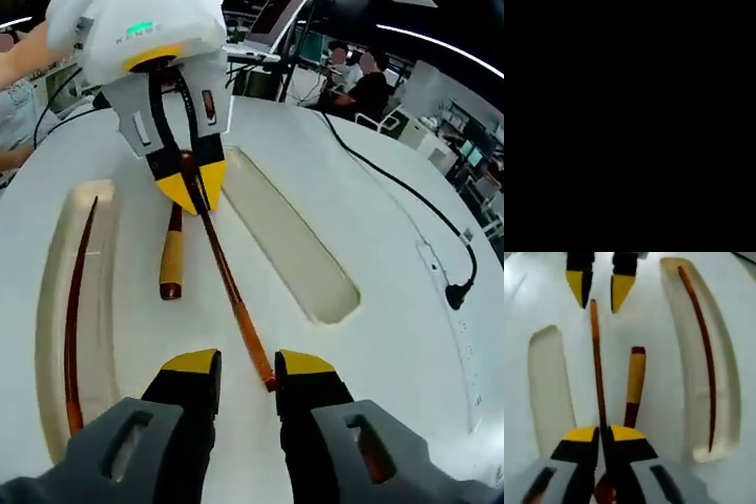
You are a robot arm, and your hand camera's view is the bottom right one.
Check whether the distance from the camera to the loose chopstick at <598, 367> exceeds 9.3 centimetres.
yes
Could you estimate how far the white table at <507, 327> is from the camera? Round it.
18 centimetres, roughly.
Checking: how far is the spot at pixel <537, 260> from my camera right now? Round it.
Maybe 23 centimetres.
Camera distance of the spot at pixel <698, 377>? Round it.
12 centimetres.
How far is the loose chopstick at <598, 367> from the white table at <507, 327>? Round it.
Roughly 23 centimetres in a straight line.
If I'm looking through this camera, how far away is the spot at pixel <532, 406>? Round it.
Maybe 13 centimetres.
